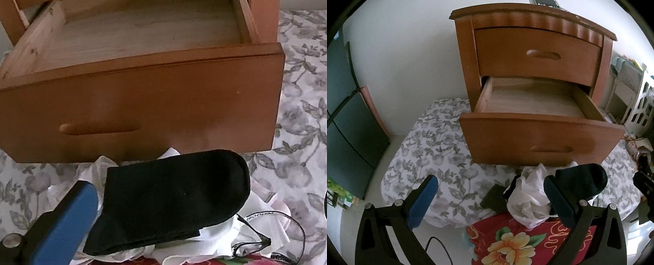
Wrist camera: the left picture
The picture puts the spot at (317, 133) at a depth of 43.0 cm.
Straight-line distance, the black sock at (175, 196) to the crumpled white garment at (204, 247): 5.7 cm.
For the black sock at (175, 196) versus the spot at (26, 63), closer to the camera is the black sock at (175, 196).
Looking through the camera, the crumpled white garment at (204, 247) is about 24.3 cm away.
